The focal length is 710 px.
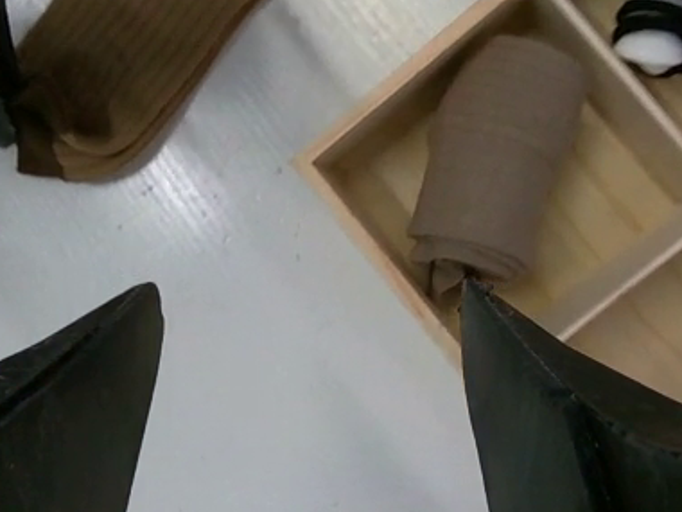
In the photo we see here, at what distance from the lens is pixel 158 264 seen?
33.0 centimetres

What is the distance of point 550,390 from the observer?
92mm

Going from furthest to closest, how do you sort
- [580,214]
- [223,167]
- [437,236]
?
[223,167] → [580,214] → [437,236]

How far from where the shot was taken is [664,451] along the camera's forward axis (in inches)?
2.56

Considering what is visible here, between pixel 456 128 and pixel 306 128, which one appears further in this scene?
pixel 306 128

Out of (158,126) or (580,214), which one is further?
(158,126)

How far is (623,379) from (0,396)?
81 mm

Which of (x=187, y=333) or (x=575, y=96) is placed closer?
(x=575, y=96)

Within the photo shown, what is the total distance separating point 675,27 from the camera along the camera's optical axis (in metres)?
0.242

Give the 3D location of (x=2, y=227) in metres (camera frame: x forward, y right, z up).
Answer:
(0.339, -0.164, 0.014)

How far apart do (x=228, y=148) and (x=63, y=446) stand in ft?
0.769

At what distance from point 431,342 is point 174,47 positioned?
0.176 metres

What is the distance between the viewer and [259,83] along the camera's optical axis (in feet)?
1.038

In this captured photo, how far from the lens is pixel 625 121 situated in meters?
0.275

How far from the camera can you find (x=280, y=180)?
1.047ft

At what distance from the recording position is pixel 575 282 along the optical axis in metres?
0.300

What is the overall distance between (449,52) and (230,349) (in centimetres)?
16.4

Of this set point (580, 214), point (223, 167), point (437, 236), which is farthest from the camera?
point (223, 167)

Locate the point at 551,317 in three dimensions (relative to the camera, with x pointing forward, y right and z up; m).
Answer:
(0.283, 0.084, -0.024)

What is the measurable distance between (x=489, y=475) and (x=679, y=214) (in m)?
0.194

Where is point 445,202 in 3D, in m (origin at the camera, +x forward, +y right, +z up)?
(0.256, 0.038, 0.020)

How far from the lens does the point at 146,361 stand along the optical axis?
140mm
